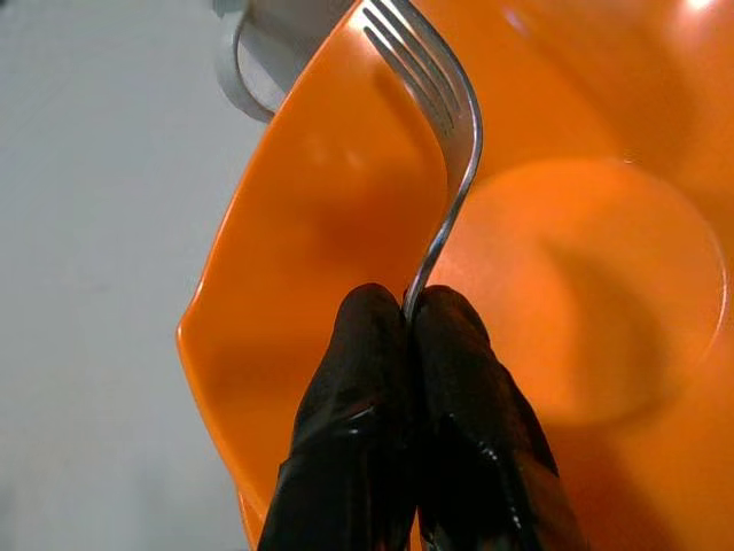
Prompt: Estimate depth: the point at (599, 288).
1. 7.0 cm 2. 10.4 cm 3. 15.4 cm
Response: 3. 15.4 cm

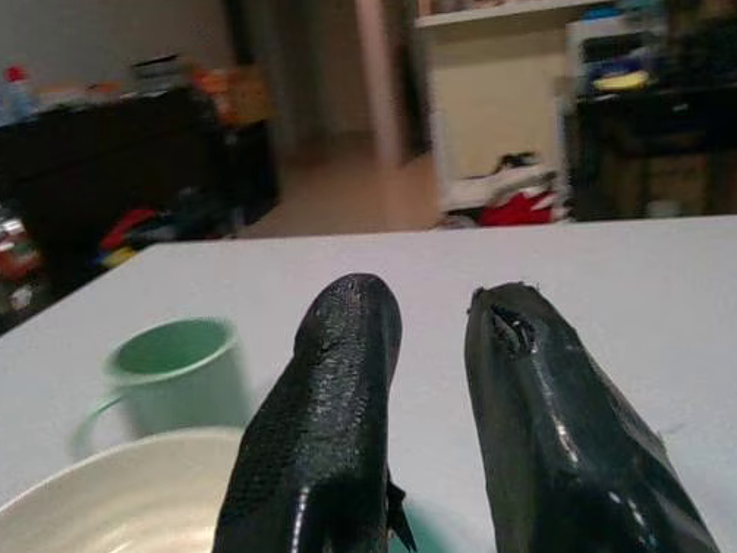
Prompt: Estimate depth: the point at (116, 449).
1. 15.7 cm 2. 28.9 cm
Response: 2. 28.9 cm

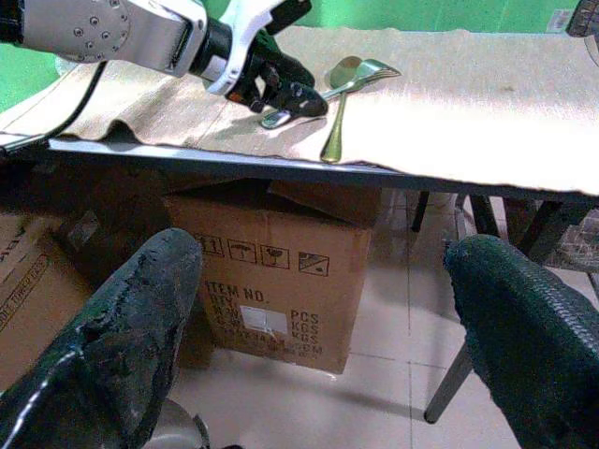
Prompt: Estimate depth: the point at (321, 238).
1. 52.9 cm 2. 116.1 cm 3. 24.1 cm
Response: 1. 52.9 cm

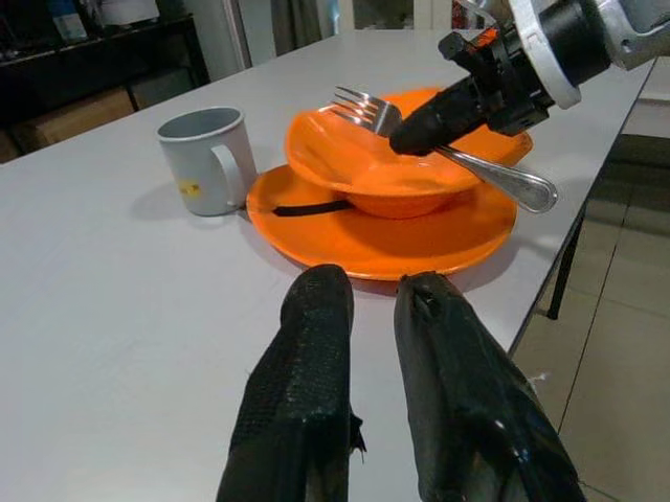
Prompt: Estimate depth: the point at (483, 105).
1. 84.5 cm 2. 45.0 cm 3. 24.0 cm
Response: 3. 24.0 cm

